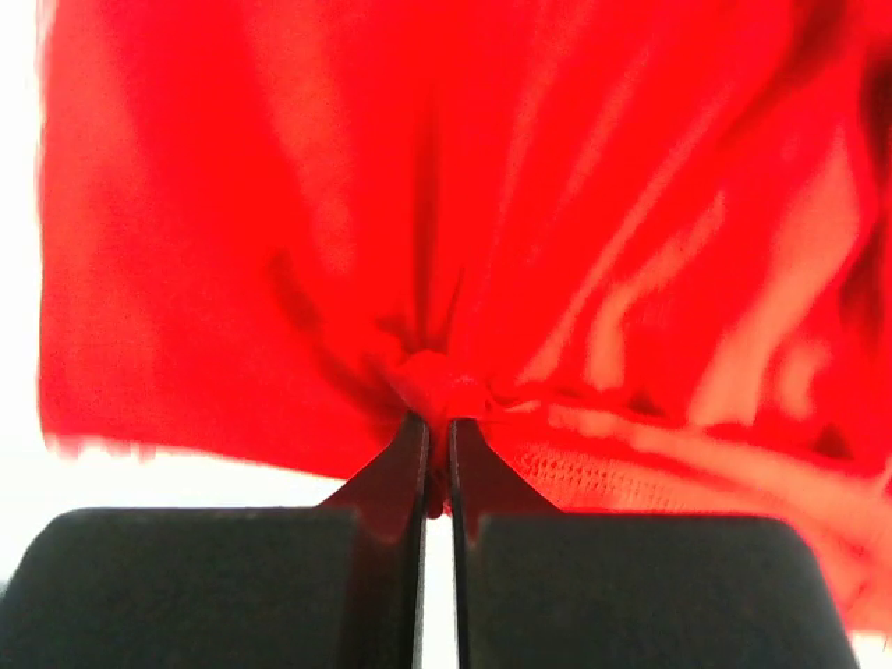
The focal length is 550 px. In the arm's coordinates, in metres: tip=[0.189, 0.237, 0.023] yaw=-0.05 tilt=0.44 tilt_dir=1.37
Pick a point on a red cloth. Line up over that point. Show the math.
Red cloth: at (587, 226)
Spot straight below the gripper: (439, 396)
Gap right in the picture ≈ 0.038 m
Gap up in the picture ≈ 0.048 m
Picture right, in the arm's axes = (cos(yaw), sin(yaw)) = (cos(-0.05), sin(-0.05)) = (0.999, -0.050)
Picture up, in the arm's axes = (-sin(yaw), cos(yaw)) = (0.050, 0.999)
Move = gap right × picture right + gap up × picture up = 0.038 × (0.999, -0.050) + 0.048 × (0.050, 0.999) = (0.040, 0.046) m
Goal = tip + move = (0.189, 0.237) + (0.040, 0.046) = (0.229, 0.283) m
Length of the move = √(0.040² + 0.046²) = 0.061 m
Already lined up (within 0.02 m)? 0.061 ≥ 0.02, so no
